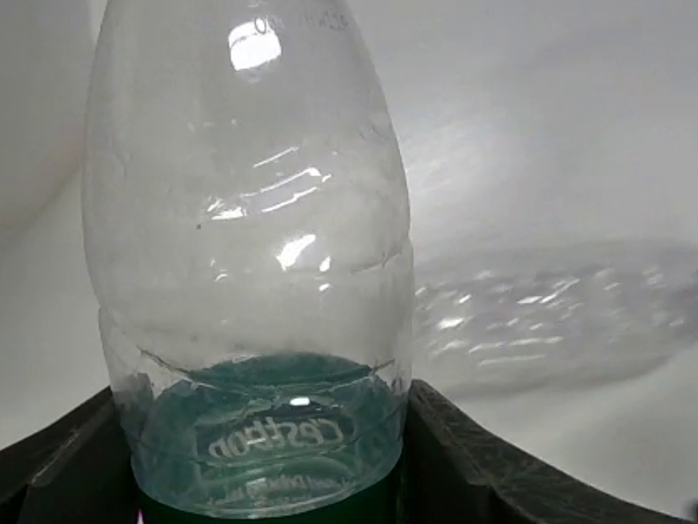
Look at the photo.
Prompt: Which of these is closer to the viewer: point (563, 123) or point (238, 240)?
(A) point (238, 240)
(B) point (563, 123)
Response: A

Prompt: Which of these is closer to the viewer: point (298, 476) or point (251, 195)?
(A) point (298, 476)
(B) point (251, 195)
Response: A

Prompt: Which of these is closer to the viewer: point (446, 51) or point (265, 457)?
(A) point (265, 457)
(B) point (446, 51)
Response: A

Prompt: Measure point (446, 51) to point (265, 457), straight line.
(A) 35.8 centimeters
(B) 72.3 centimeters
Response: A

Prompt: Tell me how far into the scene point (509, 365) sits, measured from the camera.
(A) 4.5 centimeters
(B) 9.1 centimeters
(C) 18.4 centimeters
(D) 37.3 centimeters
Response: D

